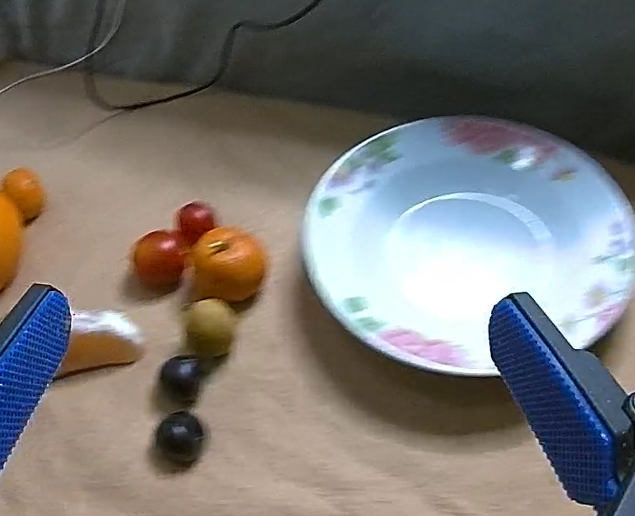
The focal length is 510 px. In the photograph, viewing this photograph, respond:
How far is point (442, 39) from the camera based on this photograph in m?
0.307

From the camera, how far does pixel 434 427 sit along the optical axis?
21.9 cm

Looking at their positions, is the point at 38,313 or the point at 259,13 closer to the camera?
the point at 38,313

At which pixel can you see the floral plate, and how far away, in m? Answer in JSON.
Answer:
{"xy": [614, 205], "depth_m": 0.253}

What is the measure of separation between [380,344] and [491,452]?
7.3 centimetres

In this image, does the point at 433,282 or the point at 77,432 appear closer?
the point at 77,432

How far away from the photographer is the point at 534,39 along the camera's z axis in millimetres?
281

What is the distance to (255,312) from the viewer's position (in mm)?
268

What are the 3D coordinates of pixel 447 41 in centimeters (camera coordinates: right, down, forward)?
(8.9, -13.9, 30.7)

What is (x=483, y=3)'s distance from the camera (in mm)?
277

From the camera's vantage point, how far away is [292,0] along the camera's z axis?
0.322 metres

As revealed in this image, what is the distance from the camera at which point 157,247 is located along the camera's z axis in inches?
10.56

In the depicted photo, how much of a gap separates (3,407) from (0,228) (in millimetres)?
235

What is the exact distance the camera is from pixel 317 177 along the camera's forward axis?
1.086ft

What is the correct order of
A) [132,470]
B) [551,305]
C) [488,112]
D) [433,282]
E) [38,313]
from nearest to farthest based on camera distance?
[38,313] → [132,470] → [551,305] → [433,282] → [488,112]

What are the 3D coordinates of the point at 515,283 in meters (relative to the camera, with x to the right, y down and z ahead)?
(0.106, 0.017, 0.260)

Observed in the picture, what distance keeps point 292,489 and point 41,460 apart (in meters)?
0.121

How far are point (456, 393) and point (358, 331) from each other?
0.189 ft
